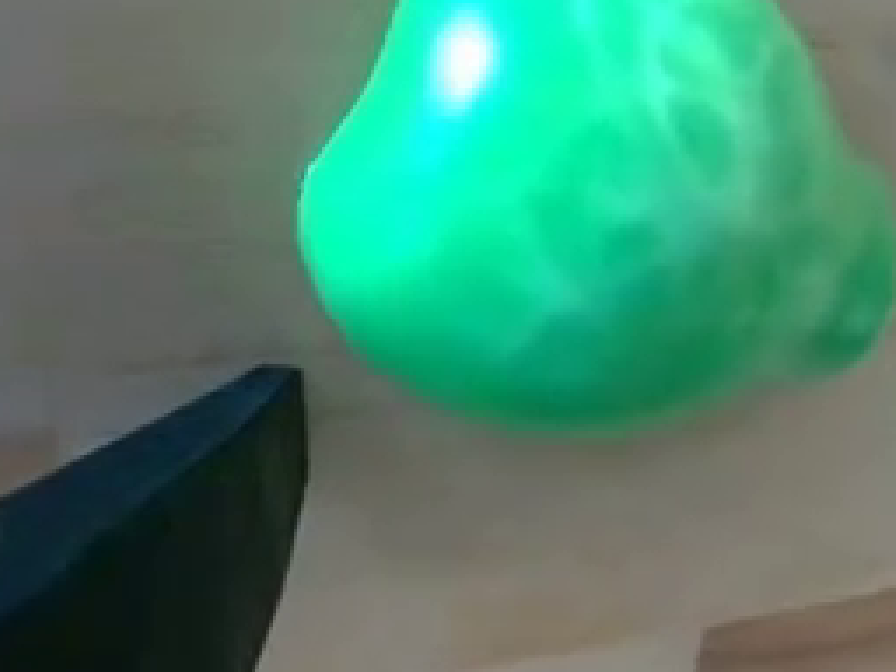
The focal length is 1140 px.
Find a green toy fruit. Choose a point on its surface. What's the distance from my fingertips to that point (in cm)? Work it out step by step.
Where the fingertips would meet: at (683, 428), depth ≈ 11.0 cm
Green toy fruit: at (589, 166), depth ≈ 8.0 cm
Ahead = object depth - fingertip depth = 8.0 - 11.0 = -3.0 cm
Right of the fingertips ≈ -0.9 cm
Down from the fingertips ≈ -2.4 cm
Distance = √(ahead² + right² + down²) = √((-3.0)² + (-0.9)² + (-2.4)²) = 3.9 cm
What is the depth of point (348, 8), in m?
0.091
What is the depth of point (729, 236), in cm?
8.5
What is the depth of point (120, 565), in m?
0.071
